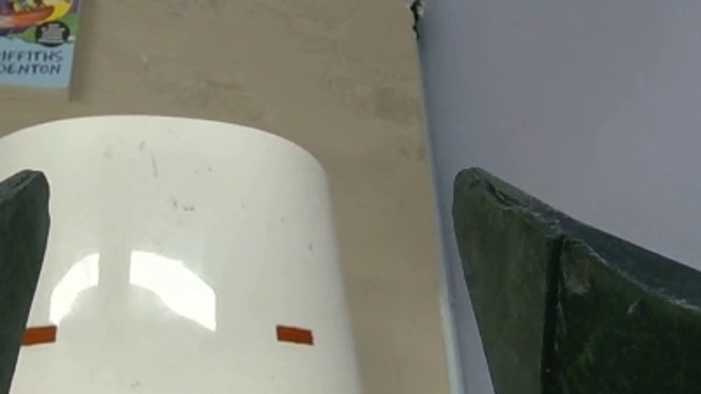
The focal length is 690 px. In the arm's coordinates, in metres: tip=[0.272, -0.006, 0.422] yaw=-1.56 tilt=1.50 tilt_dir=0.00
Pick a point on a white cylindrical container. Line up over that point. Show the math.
White cylindrical container: at (187, 370)
Spot straight below the gripper: (168, 363)
Error right in the image ~ 0.008 m
Error up in the image ~ -0.002 m
Image right, in the arm's axes = (cos(yaw), sin(yaw)) = (cos(-1.56), sin(-1.56)) = (0.011, -1.000)
Image up, in the arm's axes = (-sin(yaw), cos(yaw)) = (1.000, 0.011)
Move = error right * image right + error up * image up = 0.008 * (0.011, -1.000) + (-0.002) * (1.000, 0.011) = (-0.002, -0.008) m
New position = tip + move = (0.272, -0.006) + (-0.002, -0.008) = (0.270, -0.014) m
Distance to move = sqrt((-0.002)**2 + (-0.008)**2) = 0.008 m
Lined up to begin with (within 0.02 m)? 0.008 < 0.02, so yes
